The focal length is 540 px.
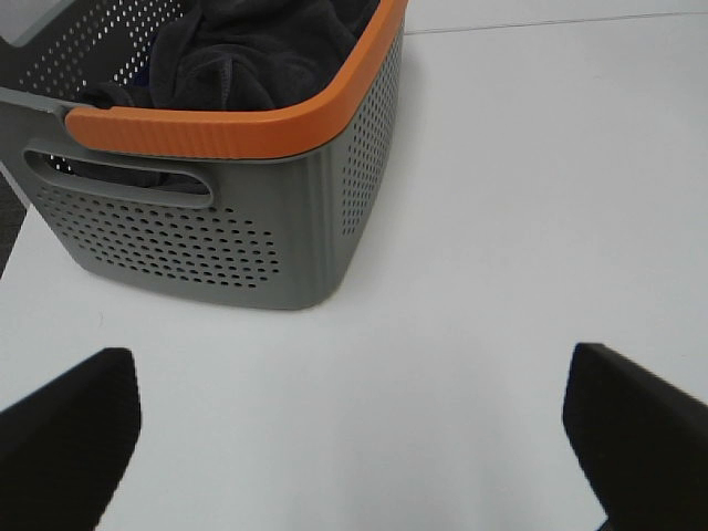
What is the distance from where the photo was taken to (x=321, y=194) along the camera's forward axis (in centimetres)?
33.4

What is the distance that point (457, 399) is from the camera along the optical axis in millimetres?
376

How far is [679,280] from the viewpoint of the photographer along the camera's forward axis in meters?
0.438

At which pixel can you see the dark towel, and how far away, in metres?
(256, 50), 0.558 metres

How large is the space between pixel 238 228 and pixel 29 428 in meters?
0.264

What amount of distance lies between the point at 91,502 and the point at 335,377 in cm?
29.6

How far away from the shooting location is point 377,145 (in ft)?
1.446

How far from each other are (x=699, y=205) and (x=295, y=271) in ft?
1.215

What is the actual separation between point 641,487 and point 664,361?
13.61 inches

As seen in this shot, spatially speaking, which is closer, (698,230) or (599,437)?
(599,437)

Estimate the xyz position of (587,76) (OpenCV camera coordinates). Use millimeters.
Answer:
(270, -188, 630)

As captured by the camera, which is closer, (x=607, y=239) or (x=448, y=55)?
(x=607, y=239)

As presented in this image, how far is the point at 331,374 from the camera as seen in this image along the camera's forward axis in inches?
15.42

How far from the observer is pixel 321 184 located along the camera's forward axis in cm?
32.7

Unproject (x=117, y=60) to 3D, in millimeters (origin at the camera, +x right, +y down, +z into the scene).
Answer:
(-214, -165, 503)

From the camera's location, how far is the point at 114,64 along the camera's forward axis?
1.635 ft

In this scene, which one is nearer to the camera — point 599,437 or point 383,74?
point 599,437

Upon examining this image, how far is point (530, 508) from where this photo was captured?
0.330 meters
